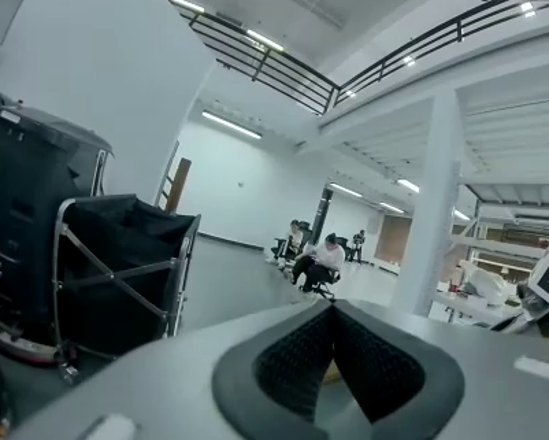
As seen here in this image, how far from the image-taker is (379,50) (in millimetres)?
3294

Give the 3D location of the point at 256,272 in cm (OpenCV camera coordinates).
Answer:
(-28.1, 78.4, 318.0)

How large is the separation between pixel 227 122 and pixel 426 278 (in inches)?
150.94

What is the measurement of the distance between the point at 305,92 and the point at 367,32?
180.6cm

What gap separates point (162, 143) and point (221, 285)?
1569 mm

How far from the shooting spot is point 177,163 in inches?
156.36

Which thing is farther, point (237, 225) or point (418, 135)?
point (237, 225)

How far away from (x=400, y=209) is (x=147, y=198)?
5001 millimetres

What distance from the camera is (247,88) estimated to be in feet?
9.782

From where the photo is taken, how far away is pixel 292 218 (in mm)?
4712

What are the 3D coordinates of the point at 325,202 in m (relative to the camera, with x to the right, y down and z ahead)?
(1.219, -0.431, 4.923)

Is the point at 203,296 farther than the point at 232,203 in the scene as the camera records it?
No

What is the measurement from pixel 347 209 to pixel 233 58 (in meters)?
4.057

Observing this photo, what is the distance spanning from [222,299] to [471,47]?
10.603 ft

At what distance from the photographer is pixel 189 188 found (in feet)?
13.401

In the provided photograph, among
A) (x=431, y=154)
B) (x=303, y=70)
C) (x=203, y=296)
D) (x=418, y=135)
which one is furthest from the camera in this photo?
(x=303, y=70)

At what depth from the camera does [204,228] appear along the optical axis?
167.69 inches

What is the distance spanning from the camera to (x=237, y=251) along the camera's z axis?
4070 mm

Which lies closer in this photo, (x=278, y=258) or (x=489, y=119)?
(x=489, y=119)

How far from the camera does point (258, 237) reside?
179.84 inches

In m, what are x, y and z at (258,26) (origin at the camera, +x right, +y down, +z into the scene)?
(-0.818, -5.426, 4.629)

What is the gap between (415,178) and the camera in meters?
3.799

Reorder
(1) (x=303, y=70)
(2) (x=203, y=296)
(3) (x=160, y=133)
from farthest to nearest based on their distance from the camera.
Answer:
(1) (x=303, y=70) → (2) (x=203, y=296) → (3) (x=160, y=133)
